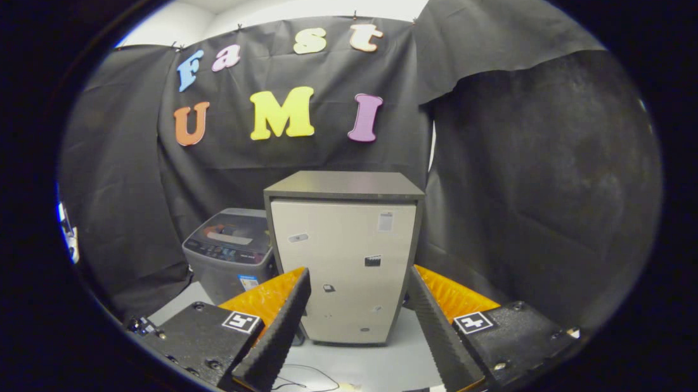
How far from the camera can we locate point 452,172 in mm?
811

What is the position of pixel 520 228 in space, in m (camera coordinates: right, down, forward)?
(0.492, 0.115, 0.428)

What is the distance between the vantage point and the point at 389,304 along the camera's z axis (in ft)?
1.97

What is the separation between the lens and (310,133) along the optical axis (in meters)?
1.01

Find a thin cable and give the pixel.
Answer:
[307,383]

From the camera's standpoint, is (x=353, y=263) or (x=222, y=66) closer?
(x=353, y=263)

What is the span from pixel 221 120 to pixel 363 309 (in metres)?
1.30

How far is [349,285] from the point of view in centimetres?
56.7

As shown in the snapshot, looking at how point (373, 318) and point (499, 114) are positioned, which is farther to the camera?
point (373, 318)

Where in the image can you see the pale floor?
(370, 365)

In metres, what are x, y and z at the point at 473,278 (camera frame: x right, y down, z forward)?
(0.498, 0.396, 0.649)

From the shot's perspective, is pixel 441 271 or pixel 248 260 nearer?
pixel 248 260

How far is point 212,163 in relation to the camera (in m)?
1.04

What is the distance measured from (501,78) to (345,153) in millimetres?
855

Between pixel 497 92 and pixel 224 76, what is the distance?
55.24 inches

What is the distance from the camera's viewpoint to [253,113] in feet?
3.15

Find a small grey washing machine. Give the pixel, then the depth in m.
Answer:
(229, 252), 0.578 m

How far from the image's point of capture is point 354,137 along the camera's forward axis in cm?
103.3

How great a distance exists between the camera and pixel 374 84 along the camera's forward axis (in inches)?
36.54

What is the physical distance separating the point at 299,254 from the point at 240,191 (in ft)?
2.66
